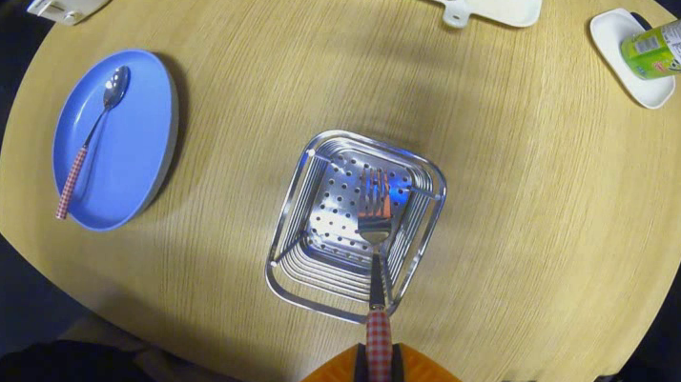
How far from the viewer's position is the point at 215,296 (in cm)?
27.3

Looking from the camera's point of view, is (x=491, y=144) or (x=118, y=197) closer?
(x=491, y=144)

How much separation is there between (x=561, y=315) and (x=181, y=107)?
0.45 m

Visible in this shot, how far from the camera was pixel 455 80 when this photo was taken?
0.24 metres

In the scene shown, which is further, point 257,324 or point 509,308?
point 257,324

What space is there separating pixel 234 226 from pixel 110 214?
0.524 ft

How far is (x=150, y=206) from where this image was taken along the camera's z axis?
0.905 feet

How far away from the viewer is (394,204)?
0.783 ft

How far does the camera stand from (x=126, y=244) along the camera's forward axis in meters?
0.28

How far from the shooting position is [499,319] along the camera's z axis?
0.792ft

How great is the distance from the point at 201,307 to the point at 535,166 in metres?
0.35

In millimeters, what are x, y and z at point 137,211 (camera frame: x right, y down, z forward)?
(-187, 16, 243)

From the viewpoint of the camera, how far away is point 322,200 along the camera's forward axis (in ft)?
0.80

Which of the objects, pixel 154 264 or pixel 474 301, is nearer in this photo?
pixel 474 301

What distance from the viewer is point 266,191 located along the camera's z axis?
0.26 meters

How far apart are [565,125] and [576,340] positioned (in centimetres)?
26.6

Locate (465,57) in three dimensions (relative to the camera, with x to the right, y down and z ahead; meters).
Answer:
(0.106, -0.140, 0.240)
